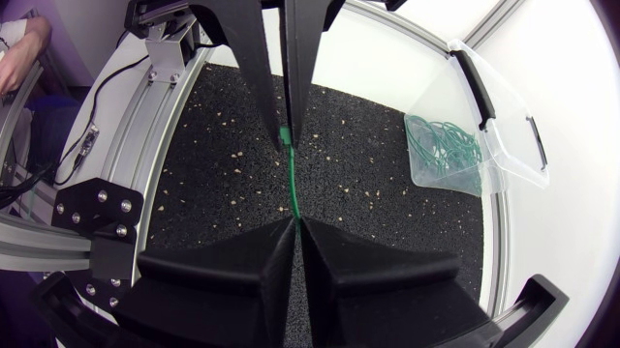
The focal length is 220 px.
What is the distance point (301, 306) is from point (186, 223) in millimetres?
167

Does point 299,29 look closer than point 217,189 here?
Yes

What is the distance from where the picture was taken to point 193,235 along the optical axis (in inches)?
8.72

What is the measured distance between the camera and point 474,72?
0.180 meters

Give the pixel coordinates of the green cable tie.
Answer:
(293, 179)

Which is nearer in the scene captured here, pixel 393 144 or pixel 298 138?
pixel 298 138

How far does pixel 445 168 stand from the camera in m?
0.251

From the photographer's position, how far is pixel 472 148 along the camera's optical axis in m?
0.198

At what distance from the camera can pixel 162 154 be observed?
0.236 metres

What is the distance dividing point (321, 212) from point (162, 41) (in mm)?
301

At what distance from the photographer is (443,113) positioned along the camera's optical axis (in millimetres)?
256

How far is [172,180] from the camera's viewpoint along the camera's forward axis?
9.30 inches

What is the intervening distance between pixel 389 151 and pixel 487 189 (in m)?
0.233

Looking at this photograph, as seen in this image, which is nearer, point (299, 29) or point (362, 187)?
point (299, 29)

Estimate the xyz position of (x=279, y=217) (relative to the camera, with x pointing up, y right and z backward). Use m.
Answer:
(-0.064, -0.025, -0.256)

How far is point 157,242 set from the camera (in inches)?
8.11

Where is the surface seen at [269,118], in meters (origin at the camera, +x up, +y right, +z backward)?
(0.019, -0.013, -0.090)

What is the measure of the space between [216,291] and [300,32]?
92 mm
